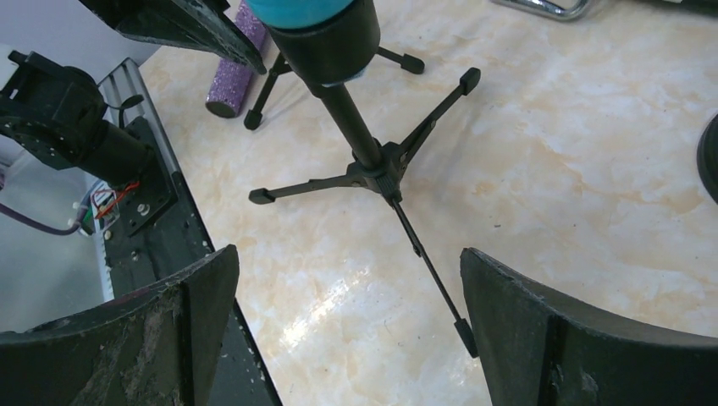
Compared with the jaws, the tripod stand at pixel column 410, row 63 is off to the right.
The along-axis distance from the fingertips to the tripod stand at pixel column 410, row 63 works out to 23 centimeters.
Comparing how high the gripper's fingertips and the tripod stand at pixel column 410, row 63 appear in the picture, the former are lower.
